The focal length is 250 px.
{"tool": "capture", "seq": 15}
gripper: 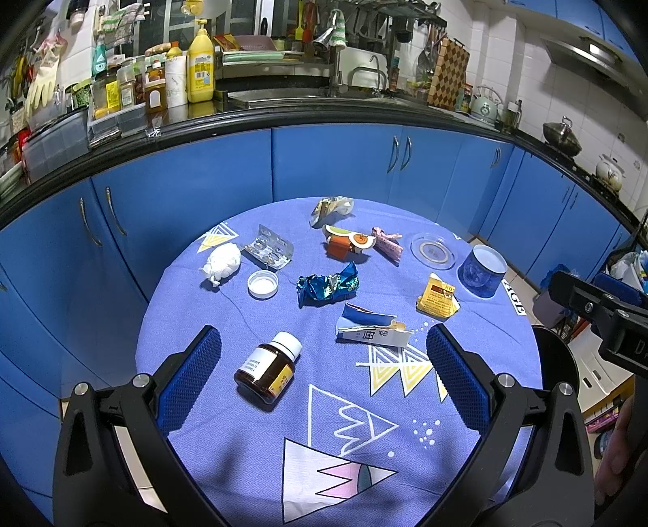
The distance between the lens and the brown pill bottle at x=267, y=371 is 19.7cm.
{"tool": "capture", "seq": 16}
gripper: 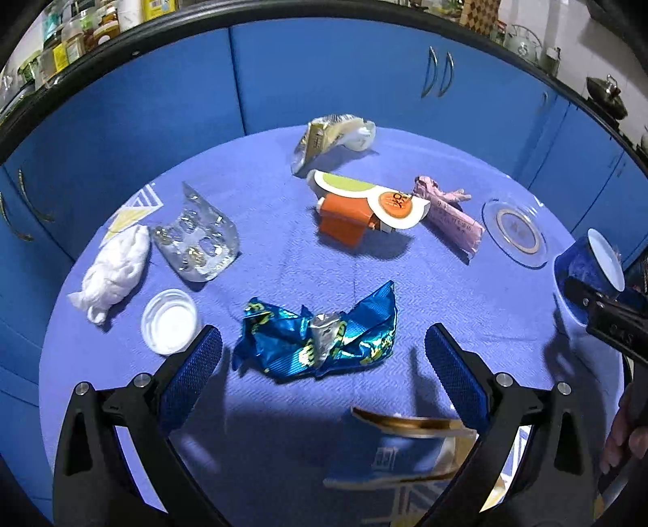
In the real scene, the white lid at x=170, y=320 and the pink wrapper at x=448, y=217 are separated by 19.6cm, point to point.
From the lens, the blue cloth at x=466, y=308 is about 14.3cm away.
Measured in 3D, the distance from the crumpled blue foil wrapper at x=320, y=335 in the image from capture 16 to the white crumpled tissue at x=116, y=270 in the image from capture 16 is 14.0cm.
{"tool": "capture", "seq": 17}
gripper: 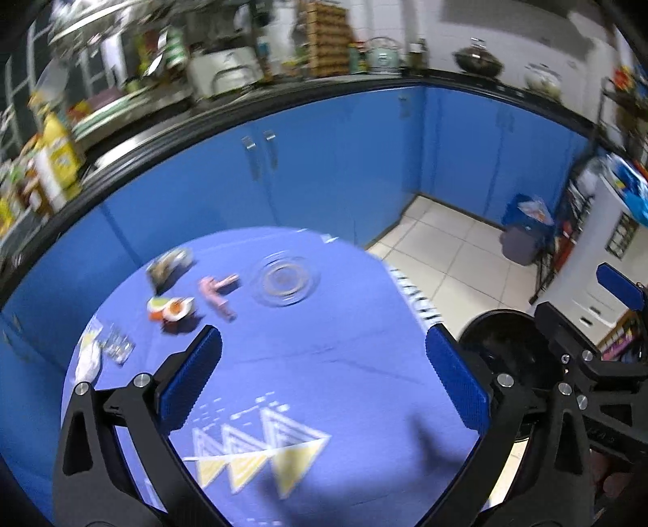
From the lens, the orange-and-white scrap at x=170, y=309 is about 26.3cm away.
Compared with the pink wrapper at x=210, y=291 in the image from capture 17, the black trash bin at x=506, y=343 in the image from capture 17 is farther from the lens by 5.5cm.
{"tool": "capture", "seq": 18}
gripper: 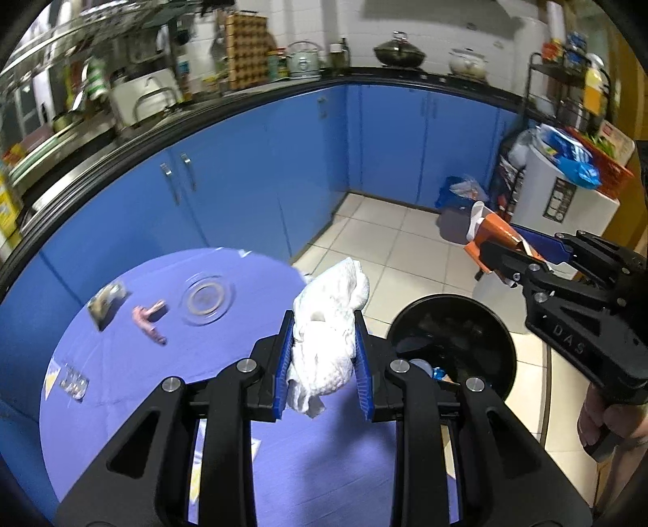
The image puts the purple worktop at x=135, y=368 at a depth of 23.5cm.
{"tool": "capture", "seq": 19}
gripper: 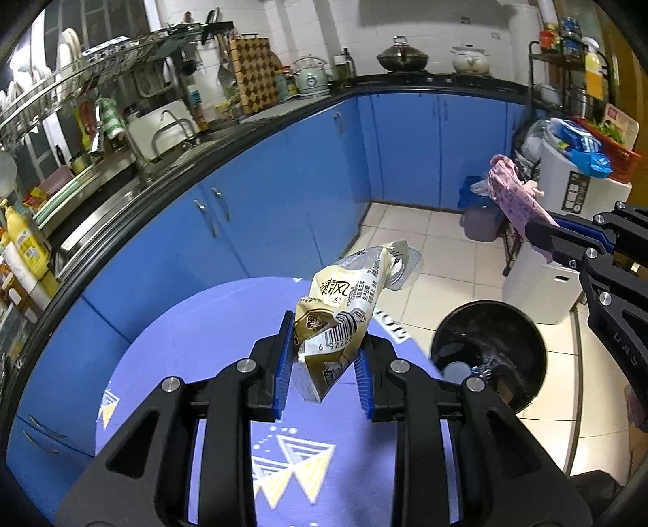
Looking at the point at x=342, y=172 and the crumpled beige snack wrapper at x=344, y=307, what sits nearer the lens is the crumpled beige snack wrapper at x=344, y=307.
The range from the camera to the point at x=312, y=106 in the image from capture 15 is 46.9cm.
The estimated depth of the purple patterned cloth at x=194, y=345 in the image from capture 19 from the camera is 35.7cm.
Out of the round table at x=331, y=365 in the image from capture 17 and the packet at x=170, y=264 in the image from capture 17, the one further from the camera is the packet.
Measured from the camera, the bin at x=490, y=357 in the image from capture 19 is 44.8cm away.
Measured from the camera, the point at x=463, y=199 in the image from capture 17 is 130.3cm away.
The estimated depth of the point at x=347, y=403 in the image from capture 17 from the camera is 20.9cm.
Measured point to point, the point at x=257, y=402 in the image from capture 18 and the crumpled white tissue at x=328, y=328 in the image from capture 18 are 4.8cm apart.
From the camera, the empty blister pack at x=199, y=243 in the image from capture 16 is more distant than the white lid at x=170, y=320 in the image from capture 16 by 3.4cm.
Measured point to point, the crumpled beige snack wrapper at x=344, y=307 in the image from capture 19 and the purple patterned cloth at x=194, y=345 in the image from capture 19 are 36.7cm apart.
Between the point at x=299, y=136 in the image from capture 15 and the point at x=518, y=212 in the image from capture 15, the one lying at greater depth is the point at x=518, y=212 in the image from capture 15.
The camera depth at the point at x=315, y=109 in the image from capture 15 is 46.3cm.
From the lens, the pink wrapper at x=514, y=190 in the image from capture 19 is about 10.9cm away.
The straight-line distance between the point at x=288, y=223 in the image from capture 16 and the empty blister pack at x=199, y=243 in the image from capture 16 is 6.7cm.
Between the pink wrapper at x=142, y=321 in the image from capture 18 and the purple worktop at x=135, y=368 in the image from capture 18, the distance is 6.7cm.
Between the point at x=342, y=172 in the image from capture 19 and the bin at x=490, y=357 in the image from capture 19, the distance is 98.0cm.
